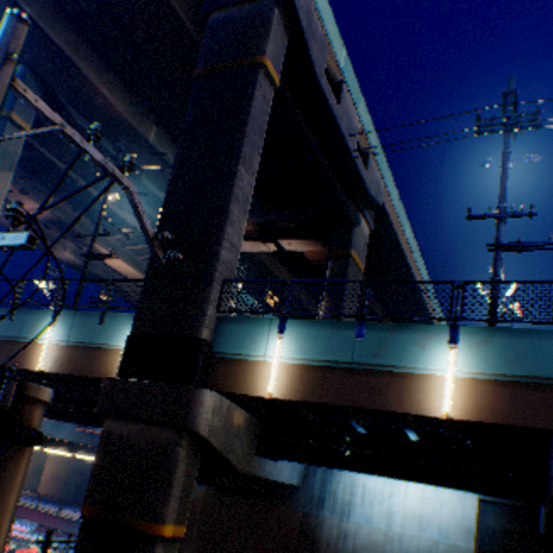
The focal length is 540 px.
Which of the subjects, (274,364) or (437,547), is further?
(437,547)

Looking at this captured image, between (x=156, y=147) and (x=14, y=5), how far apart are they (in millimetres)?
10282

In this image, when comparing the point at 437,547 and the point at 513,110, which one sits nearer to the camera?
the point at 513,110

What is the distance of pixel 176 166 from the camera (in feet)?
68.3

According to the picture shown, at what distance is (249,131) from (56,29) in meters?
12.4

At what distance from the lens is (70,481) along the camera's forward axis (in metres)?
67.8

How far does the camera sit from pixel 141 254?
49305 millimetres

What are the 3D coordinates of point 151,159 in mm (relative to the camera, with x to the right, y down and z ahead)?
(-7760, -6941, 33625)

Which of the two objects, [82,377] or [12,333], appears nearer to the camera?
[82,377]

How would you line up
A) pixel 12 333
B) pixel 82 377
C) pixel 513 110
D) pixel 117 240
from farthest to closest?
pixel 117 240 → pixel 12 333 → pixel 82 377 → pixel 513 110

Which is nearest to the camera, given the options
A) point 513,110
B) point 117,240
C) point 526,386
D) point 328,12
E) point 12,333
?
point 526,386

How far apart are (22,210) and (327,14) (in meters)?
25.7

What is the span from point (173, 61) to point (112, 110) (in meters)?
5.86

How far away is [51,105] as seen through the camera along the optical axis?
30.0 meters

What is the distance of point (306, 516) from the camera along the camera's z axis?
22.8 metres

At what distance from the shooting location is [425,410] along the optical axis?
1433 centimetres

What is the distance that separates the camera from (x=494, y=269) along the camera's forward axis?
51.9 feet

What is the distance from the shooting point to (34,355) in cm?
2074

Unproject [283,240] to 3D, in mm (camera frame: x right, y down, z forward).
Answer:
(329, -2227, 37571)

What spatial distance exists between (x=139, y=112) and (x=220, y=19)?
32.3 ft

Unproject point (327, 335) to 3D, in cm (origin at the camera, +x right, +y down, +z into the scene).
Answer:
(147, 185, 1626)

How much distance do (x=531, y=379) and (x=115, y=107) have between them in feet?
80.6

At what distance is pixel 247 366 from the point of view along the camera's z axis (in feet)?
55.4
